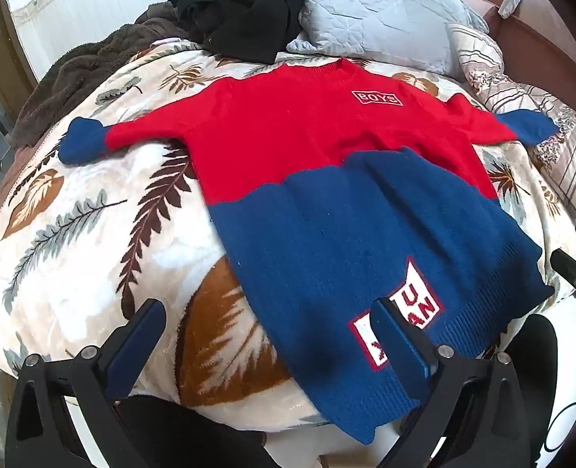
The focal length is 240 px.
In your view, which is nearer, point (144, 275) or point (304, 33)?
point (144, 275)

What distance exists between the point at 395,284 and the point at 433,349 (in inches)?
4.10

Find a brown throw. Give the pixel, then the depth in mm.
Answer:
(95, 66), 360 mm

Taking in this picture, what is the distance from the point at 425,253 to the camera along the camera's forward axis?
0.178 m

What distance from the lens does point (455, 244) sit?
0.584ft

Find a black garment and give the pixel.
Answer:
(236,7)

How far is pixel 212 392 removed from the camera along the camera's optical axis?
143mm

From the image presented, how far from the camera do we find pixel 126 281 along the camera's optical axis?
0.167 metres

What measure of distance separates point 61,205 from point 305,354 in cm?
32.9

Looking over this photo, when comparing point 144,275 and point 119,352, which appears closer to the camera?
point 119,352

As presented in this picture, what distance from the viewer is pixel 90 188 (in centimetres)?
21.7

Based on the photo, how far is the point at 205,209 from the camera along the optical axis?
0.689 ft

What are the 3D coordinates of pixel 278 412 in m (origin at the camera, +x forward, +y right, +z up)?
(0.140, -0.004, -0.128)

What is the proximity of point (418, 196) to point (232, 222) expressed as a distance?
0.540 ft

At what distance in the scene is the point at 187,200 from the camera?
213 millimetres

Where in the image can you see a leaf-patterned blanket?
[82,216]

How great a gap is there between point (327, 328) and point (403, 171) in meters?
0.154

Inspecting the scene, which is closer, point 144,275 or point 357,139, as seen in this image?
point 144,275

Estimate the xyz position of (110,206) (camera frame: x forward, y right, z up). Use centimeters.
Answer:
(20.4, -18.6, 2.8)

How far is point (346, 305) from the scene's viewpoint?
16.1 cm
